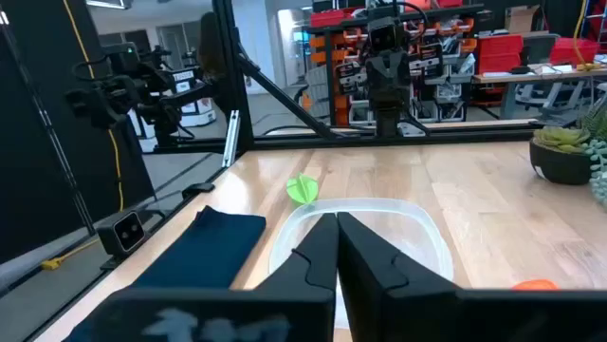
Give the 3D distance separating the tupperware at (410, 236) and the point at (230, 307). (in inches) Return JSON.
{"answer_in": 14.6}

Which sits in front relative to the camera, the point at (436, 153) or the tupperware at (410, 236)? Return JSON.
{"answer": "tupperware at (410, 236)"}

How far is the point at (276, 64) from me, looking through this camera in inches? Return JSON.
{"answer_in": 186.0}

The point at (333, 218) or the point at (231, 97), which one's closer? Return JSON.
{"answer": "point at (333, 218)"}

